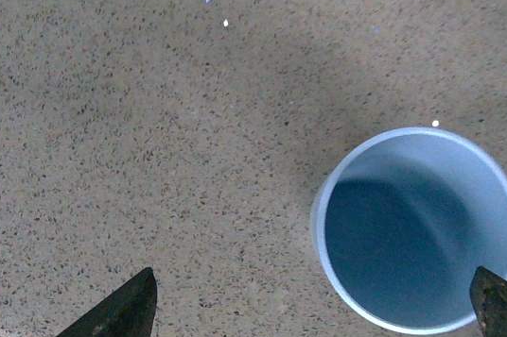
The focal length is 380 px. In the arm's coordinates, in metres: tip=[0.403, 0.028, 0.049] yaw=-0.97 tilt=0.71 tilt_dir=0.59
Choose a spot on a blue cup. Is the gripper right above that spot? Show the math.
Blue cup: pixel (418, 210)
Spot straight below the gripper: (281, 276)
Offset right in the picture ≈ 0.078 m
Offset up in the picture ≈ 0.039 m
Picture right, in the arm's axes = (cos(yaw), sin(yaw)) = (cos(-0.97), sin(-0.97)) = (0.565, -0.825)
Picture up, in the arm's axes = (-sin(yaw), cos(yaw)) = (0.825, 0.565)
Move = offset right * picture right + offset up * picture up = 0.078 * (0.565, -0.825) + 0.039 * (0.825, 0.565) = (0.076, -0.042) m
Goal = tip + move = (0.403, 0.028) + (0.076, -0.042) = (0.479, -0.014) m
Length of the move = sqrt(0.076^2 + (-0.042)^2) = 0.087 m
Lined up (within 0.02 m)? 0.087 >= 0.02, so no
